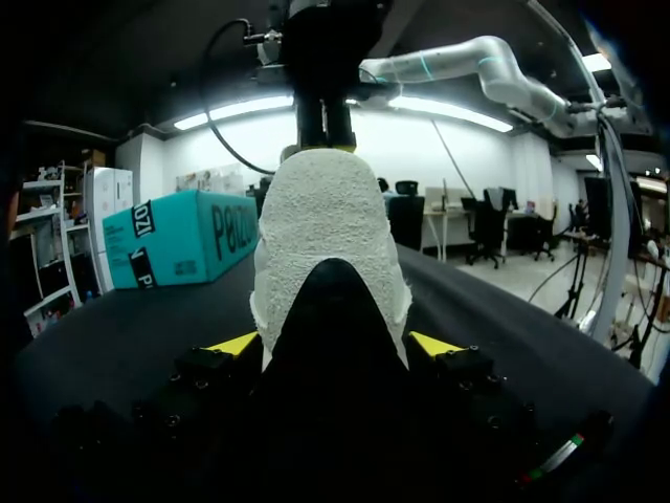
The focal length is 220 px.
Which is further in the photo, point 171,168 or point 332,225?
point 171,168

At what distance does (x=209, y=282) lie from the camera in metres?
0.330

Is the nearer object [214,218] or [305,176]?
[305,176]

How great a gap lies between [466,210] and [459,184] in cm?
67.5

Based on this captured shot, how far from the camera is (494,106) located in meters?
2.524

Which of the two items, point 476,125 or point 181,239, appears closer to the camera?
point 181,239

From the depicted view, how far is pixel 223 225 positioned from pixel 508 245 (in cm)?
455.3

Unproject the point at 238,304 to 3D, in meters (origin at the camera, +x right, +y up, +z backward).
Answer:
(-0.116, -0.056, -0.242)

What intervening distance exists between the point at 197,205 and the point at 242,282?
0.146 metres

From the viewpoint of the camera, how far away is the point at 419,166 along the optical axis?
3.147 meters

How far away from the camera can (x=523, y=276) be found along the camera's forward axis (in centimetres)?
208.3

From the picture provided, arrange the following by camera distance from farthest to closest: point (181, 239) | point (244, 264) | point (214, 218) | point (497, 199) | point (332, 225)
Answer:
point (497, 199) → point (244, 264) → point (214, 218) → point (181, 239) → point (332, 225)

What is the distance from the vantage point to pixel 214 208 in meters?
0.358

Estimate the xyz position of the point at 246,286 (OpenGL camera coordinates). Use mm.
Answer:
(-130, -43, -305)

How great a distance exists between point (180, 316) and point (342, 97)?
279mm

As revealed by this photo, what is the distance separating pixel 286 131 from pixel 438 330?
135.21 inches

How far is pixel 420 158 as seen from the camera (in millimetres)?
3124

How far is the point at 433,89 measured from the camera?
249.3cm

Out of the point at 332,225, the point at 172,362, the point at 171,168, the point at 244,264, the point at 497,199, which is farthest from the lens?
the point at 171,168

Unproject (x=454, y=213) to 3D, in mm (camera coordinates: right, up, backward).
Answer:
(1682, 617, -2752)

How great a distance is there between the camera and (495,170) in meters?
3.222

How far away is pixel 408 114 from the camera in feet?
9.725

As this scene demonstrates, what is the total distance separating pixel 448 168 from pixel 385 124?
1.285m
